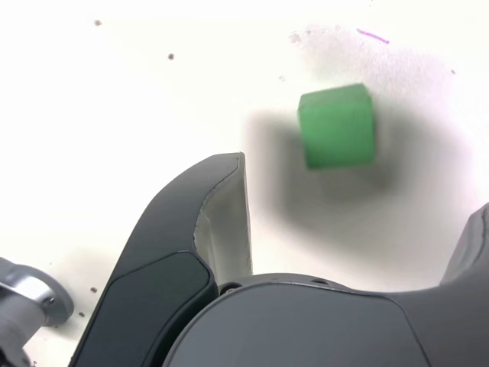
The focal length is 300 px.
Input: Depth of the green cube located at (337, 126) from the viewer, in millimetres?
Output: roughly 169 mm
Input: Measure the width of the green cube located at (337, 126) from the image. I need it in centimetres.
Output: roughly 4.0 cm
